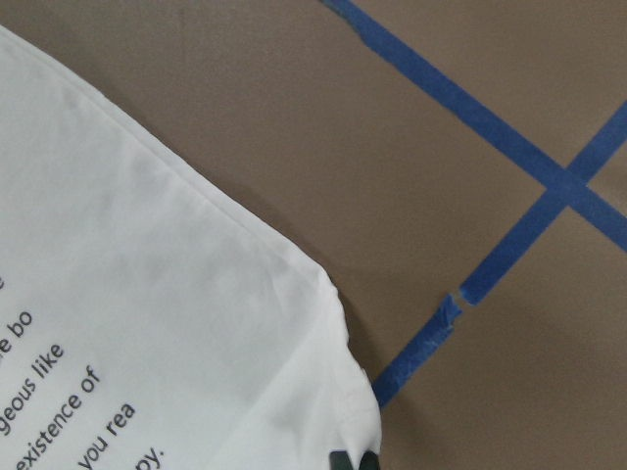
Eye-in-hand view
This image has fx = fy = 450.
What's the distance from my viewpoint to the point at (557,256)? 17.9 centimeters
